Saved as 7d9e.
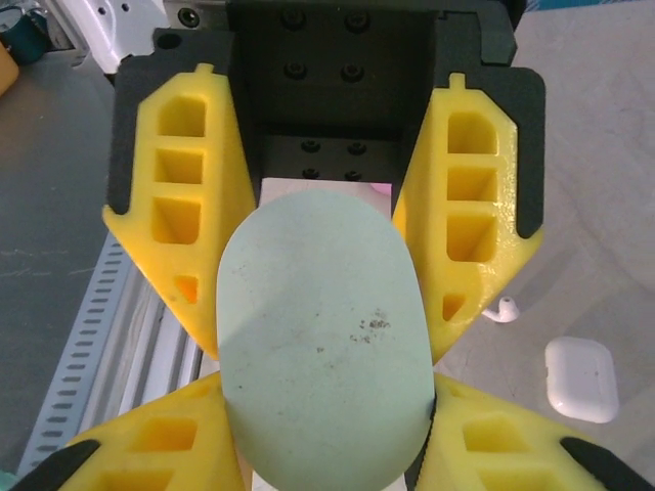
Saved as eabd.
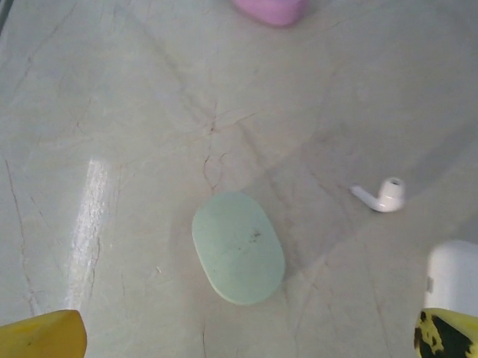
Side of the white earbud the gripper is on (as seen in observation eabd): left
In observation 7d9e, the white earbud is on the right.
